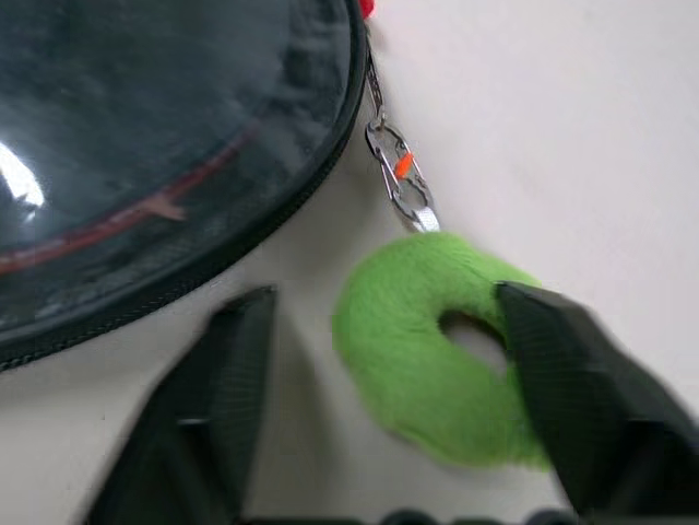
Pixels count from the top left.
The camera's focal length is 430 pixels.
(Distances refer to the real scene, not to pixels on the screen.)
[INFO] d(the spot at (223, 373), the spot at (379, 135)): 9 centimeters
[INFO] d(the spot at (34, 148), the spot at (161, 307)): 5 centimeters
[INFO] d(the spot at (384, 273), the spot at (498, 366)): 4 centimeters
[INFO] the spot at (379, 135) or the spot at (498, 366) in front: the spot at (498, 366)
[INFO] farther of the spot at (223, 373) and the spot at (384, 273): the spot at (384, 273)
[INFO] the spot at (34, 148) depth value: 10 centimeters
